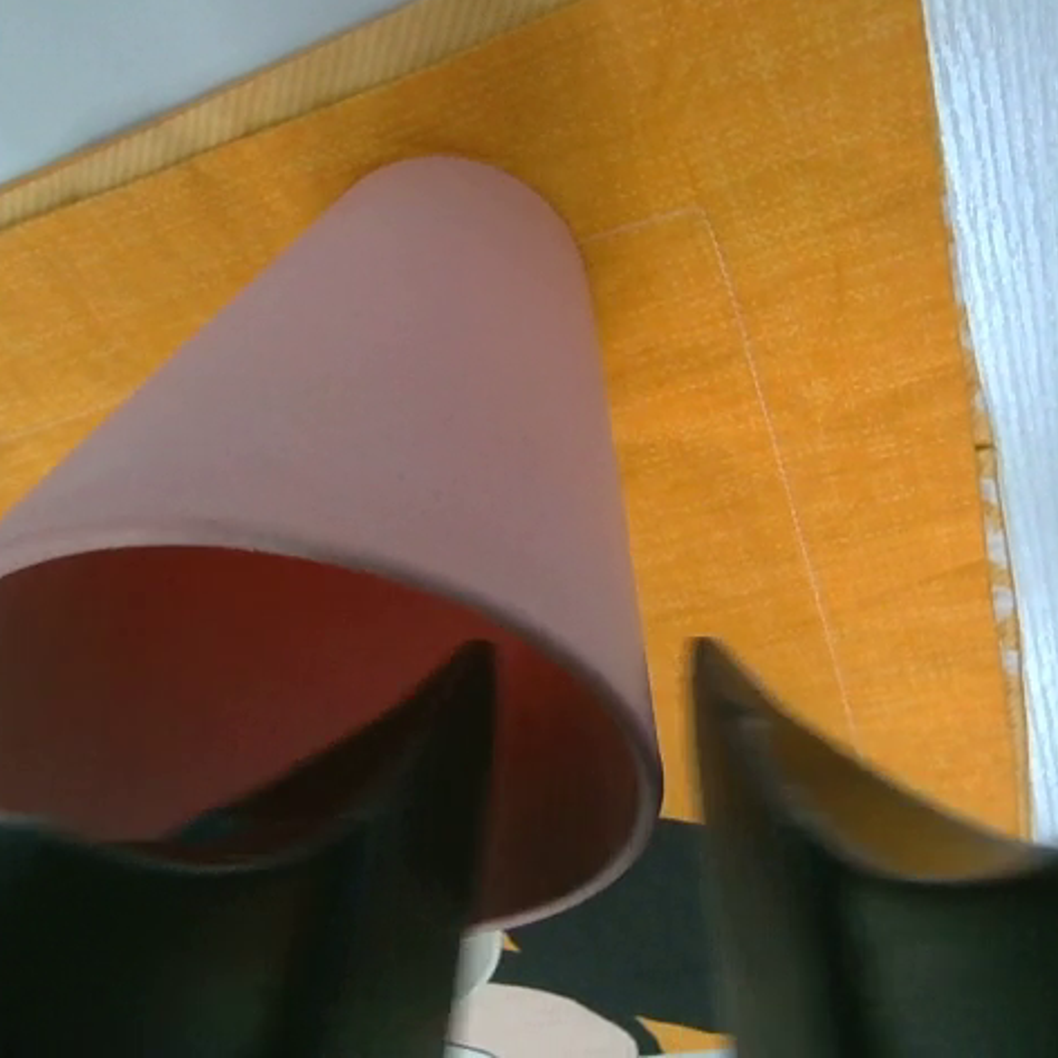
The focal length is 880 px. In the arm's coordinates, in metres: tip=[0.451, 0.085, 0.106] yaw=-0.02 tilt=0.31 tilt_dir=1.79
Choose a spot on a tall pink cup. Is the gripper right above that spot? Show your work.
Tall pink cup: pixel (359, 480)
Going straight down, the gripper lands at: (589, 646)
Offset right in the picture ≈ -0.020 m
Offset up in the picture ≈ 0.055 m
Picture right, in the arm's axes = (cos(yaw), sin(yaw)) = (cos(-0.02), sin(-0.02)) = (1.000, -0.020)
Picture up, in the arm's axes = (-sin(yaw), cos(yaw)) = (0.020, 1.000)
Move = offset right × picture right + offset up × picture up = -0.020 × (1.000, -0.020) + 0.055 × (0.020, 1.000) = (-0.019, 0.055) m
Target = tip + move = (0.451, 0.085) + (-0.019, 0.055) = (0.432, 0.140) m
Distance to move = √((-0.019)² + 0.055²) = 0.058 m
Lined up (within 0.02 m)? 0.058 ≥ 0.02, so no
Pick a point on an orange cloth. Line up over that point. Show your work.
Orange cloth: pixel (734, 149)
Going straight down, the gripper lands at: (589, 646)
Offset right in the picture ≈ 0.022 m
Offset up in the picture ≈ 0.066 m
Picture right, in the arm's axes = (cos(yaw), sin(yaw)) = (cos(-0.02), sin(-0.02)) = (1.000, -0.020)
Picture up, in the arm's axes = (-sin(yaw), cos(yaw)) = (0.020, 1.000)
Move = offset right × picture right + offset up × picture up = 0.022 × (1.000, -0.020) + 0.066 × (0.020, 1.000) = (0.023, 0.066) m
Target = tip + move = (0.451, 0.085) + (0.023, 0.066) = (0.474, 0.151) m
Distance to move = √(0.023² + 0.066²) = 0.070 m
Lined up before the move (within 0.02 m)? 0.070 ≥ 0.02, so no
